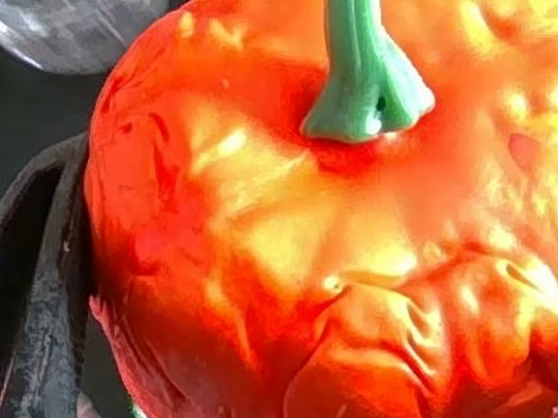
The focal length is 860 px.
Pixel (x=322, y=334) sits 0.091 m from the camera.
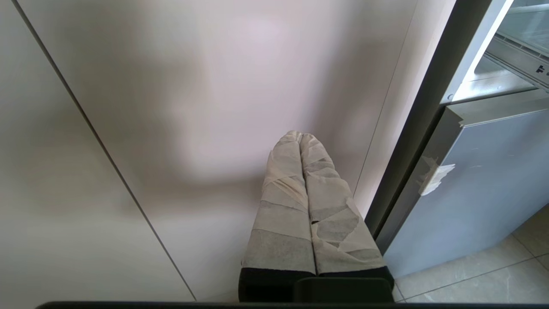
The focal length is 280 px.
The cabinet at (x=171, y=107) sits 0.389 m from the camera.
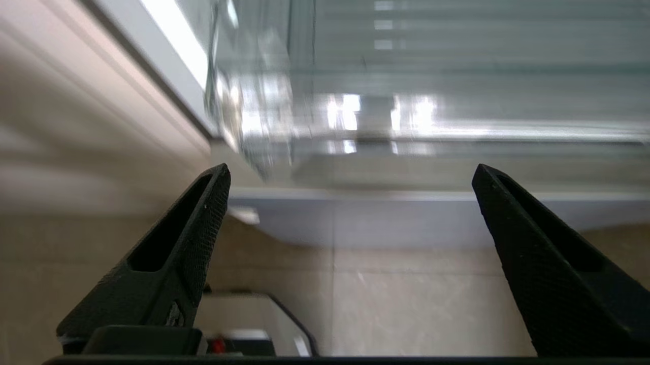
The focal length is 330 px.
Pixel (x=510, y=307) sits 1.031 m from the camera.
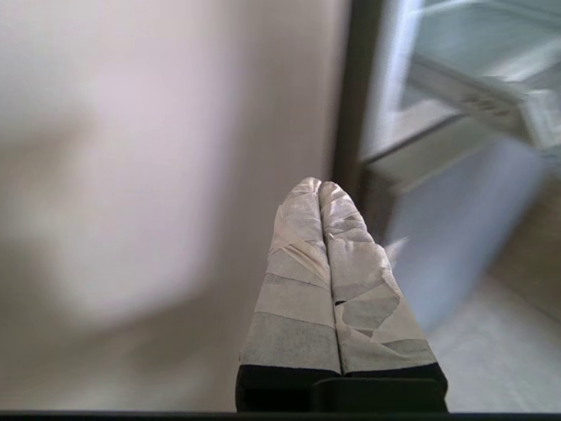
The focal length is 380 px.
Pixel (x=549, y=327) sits 1.126 m from the camera.
